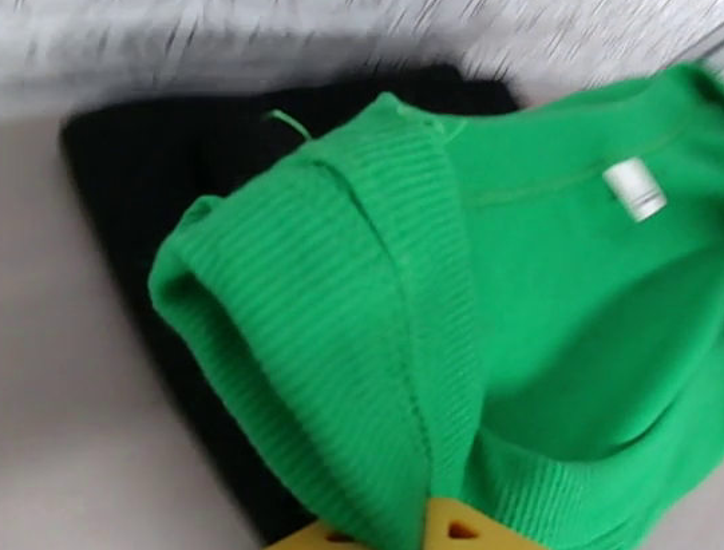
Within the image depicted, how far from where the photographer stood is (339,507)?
0.233ft

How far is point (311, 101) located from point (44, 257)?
5.47 inches

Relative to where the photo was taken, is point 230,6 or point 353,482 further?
point 230,6

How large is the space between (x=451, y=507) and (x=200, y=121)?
163 millimetres

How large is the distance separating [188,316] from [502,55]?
316mm

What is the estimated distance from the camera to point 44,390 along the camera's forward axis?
14.7 centimetres

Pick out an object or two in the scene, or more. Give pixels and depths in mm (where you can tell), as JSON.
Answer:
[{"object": "green T-shirt", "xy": [580, 320]}, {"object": "black garment", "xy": [139, 175], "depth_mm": 175}]

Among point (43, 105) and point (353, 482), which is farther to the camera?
point (43, 105)

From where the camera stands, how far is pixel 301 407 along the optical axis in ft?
0.22

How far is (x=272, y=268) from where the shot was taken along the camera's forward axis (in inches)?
2.57

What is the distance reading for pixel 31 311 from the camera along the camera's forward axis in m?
0.15

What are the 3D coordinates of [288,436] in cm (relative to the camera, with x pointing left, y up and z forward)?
(1.0, -2.1, 7.1)

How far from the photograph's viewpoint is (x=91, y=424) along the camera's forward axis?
0.15m

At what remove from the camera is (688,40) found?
0.41 meters

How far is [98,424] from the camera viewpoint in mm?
153

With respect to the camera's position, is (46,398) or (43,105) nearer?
(46,398)

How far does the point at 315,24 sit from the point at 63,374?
0.590 ft

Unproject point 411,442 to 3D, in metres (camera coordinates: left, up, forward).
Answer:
(-0.006, -0.022, 0.072)
